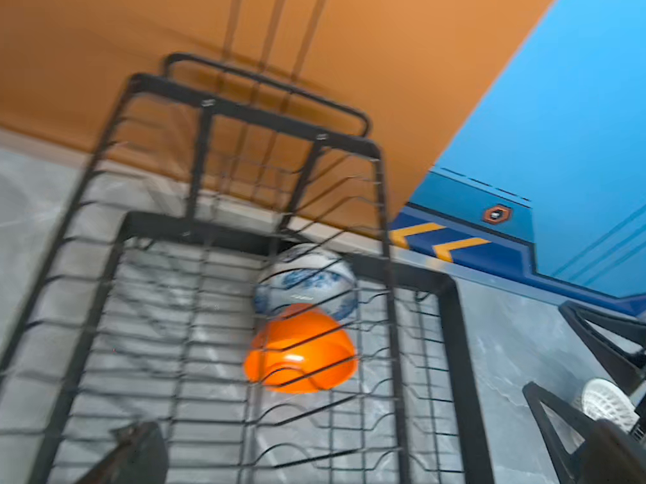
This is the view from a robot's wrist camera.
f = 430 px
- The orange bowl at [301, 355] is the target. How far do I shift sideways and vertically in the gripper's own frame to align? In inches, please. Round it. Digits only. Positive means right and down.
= -3, 9
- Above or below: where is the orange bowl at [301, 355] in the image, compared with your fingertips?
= above
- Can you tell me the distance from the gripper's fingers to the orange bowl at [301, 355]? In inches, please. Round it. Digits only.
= 14
